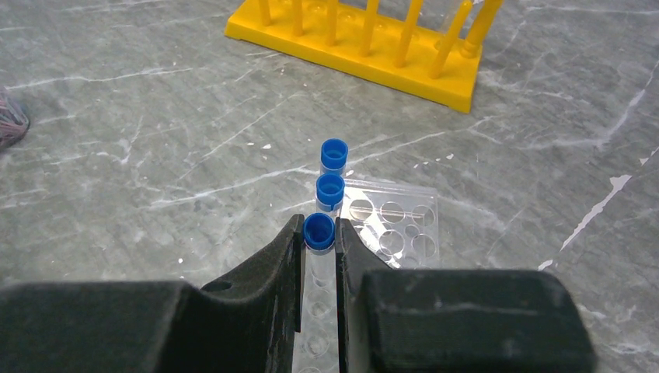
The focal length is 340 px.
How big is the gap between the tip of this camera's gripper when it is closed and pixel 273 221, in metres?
0.092

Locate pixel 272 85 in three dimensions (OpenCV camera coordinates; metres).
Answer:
(-0.055, -0.086, 0.293)

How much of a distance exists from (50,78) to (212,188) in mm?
185

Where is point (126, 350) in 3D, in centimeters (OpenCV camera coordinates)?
(-1.9, 1.5, 3.0)

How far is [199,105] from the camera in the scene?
278mm

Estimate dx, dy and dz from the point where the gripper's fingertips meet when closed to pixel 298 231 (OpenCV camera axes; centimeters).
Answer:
(-0.8, -0.1, -2.4)

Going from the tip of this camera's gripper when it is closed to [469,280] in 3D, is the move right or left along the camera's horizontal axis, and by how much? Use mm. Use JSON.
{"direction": "right", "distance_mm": 19}

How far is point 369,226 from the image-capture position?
235 mm

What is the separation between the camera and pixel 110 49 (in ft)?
0.997

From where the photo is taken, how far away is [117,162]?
9.75 inches

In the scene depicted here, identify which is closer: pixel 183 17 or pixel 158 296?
pixel 158 296

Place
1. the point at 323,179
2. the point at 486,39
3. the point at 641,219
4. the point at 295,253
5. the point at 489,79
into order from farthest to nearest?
the point at 486,39 → the point at 489,79 → the point at 641,219 → the point at 323,179 → the point at 295,253

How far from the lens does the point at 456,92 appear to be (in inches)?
11.11

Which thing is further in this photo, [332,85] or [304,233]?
[332,85]

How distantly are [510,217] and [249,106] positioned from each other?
0.729 feet

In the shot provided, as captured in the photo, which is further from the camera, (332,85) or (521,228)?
(332,85)

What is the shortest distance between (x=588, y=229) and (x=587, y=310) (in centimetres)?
6.0

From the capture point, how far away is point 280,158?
0.258 meters

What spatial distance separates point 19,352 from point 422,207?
23.3 cm

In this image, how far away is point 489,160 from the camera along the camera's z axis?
26.8cm

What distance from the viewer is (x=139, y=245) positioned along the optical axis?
219 mm

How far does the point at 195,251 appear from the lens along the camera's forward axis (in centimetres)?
21.9

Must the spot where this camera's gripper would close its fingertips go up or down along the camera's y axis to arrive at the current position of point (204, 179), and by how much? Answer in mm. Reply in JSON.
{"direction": "up", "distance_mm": 22}

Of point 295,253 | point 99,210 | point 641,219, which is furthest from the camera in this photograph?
point 641,219

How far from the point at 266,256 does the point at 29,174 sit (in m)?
0.245

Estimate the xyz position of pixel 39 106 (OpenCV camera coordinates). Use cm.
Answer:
(-23.9, -6.3, 26.8)

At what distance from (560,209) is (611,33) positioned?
9.67 inches
